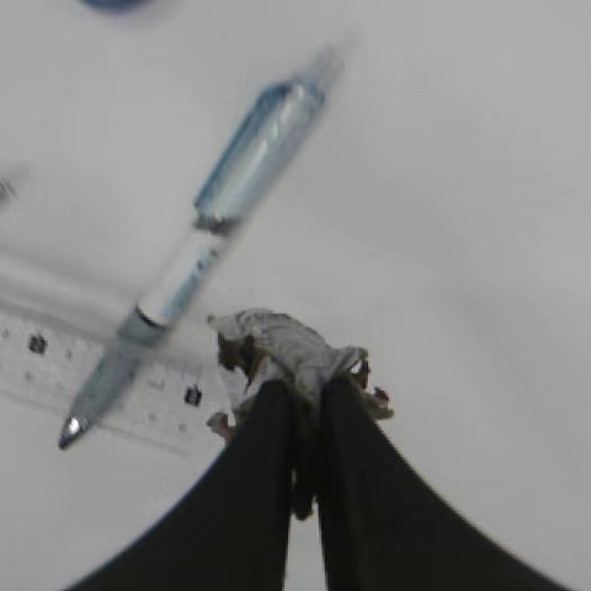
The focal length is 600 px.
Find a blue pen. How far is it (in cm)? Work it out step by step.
Position in the image: (201, 253)
Endpoints: (61, 449), (328, 49)
Apparent span = √((328 − 61)² + (449 − 49)²) = 481 px
Physical span ≈ 15.5 cm
Distance from the camera = focal length × physical span ÷ apparent span = 600 × 15.5 ÷ 481 = 19.3 cm
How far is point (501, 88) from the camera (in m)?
0.179
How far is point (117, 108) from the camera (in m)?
0.183
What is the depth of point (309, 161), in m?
0.186
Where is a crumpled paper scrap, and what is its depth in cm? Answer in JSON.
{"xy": [288, 347], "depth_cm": 12.8}
